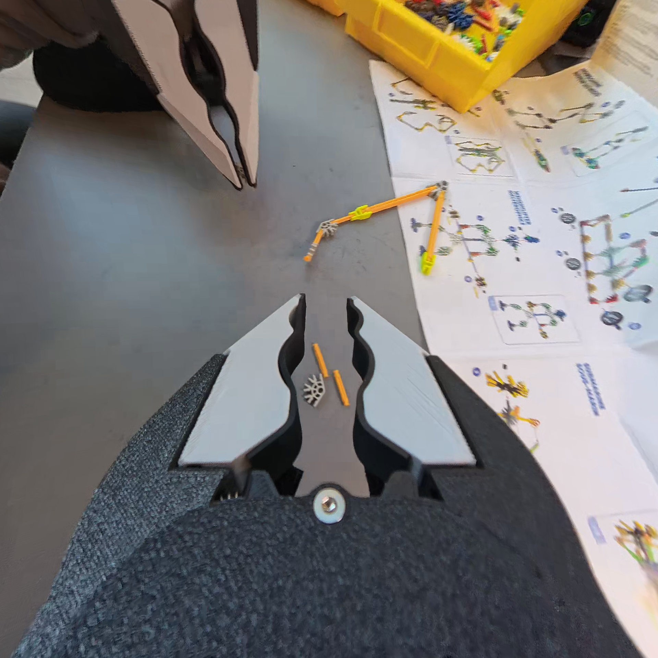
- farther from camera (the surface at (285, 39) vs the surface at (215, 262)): surface at (285, 39)
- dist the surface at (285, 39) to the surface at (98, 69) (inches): 8.3
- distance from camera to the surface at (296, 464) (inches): 6.9
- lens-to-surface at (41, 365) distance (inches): 7.0
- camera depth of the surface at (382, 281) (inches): 9.1
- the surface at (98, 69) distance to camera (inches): 9.5
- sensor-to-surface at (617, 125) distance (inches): 11.7
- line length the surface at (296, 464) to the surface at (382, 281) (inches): 6.0
